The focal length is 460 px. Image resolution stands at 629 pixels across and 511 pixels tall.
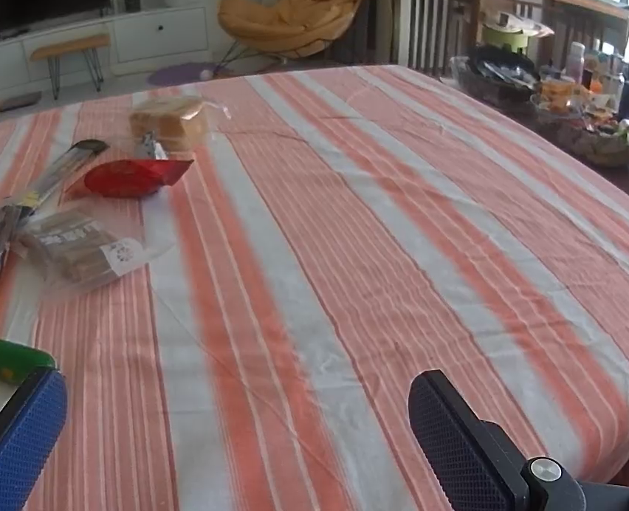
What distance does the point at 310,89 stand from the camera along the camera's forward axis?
66.7 centimetres

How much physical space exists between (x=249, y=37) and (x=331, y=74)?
1.399 m

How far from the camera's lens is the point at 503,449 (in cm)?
8.0

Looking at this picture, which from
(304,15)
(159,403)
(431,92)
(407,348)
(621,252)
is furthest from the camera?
(304,15)

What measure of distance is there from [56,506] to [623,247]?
1.579 feet

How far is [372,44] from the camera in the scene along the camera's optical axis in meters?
2.550

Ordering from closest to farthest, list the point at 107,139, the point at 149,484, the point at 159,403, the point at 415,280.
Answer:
the point at 149,484, the point at 159,403, the point at 415,280, the point at 107,139

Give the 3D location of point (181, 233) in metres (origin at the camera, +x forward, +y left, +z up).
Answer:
(0.356, 0.107, 0.018)

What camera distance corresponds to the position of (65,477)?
0.603ft

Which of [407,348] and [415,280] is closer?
[407,348]

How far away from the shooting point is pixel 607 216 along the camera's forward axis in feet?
1.346

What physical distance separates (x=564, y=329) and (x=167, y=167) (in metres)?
0.342

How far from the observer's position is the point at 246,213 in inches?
15.07

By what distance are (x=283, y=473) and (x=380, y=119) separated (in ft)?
1.561

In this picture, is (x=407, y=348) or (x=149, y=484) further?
(x=407, y=348)

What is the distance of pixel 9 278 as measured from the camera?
0.300m

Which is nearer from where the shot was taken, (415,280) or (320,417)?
(320,417)

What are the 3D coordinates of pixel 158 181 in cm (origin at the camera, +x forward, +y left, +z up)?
(36.1, 12.9, 6.2)

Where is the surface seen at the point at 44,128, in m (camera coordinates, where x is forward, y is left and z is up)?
(0.547, 0.377, 0.182)

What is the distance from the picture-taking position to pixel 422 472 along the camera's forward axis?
20.6 cm

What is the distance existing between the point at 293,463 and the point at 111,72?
2.897 metres

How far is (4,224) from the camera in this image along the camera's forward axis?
1.031 ft

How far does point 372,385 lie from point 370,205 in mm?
191
